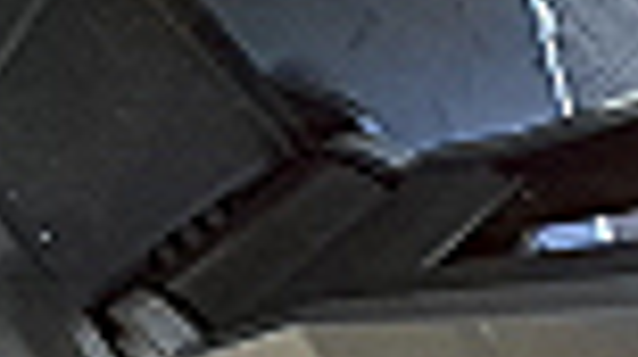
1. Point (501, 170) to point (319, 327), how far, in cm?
9.7 cm.
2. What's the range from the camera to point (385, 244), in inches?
11.6 in.
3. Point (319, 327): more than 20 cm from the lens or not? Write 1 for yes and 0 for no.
1
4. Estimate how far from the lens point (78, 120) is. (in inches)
18.2 in.
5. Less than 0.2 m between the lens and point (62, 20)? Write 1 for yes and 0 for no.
0
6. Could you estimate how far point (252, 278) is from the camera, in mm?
355 mm.
